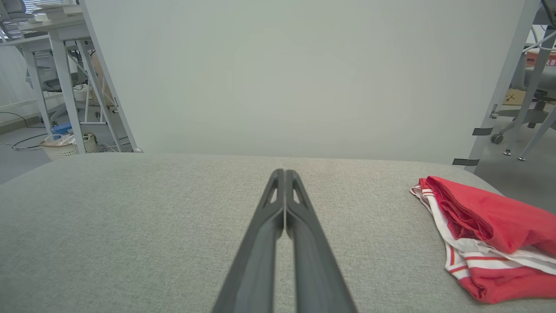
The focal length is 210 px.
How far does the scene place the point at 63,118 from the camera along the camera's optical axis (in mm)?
2416

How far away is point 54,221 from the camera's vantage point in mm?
323

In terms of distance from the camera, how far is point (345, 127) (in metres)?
0.634

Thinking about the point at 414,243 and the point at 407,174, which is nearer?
the point at 414,243

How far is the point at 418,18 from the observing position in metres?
0.472

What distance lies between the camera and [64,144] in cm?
130.7

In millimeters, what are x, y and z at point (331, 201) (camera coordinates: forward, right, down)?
(335, 87, 71)

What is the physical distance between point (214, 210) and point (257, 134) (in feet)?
1.400

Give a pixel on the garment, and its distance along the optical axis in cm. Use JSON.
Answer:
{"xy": [486, 231], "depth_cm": 22.4}

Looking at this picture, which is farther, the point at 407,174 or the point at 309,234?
the point at 407,174

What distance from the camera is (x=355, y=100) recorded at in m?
0.592

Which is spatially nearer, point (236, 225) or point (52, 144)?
point (236, 225)

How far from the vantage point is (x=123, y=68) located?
0.732 metres

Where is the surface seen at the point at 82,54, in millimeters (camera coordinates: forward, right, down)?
(1255, -1190, -629)

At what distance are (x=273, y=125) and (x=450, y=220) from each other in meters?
0.515

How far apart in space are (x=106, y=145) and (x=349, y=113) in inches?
74.12

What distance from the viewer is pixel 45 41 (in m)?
1.237

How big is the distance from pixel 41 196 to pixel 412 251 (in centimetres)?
63.1
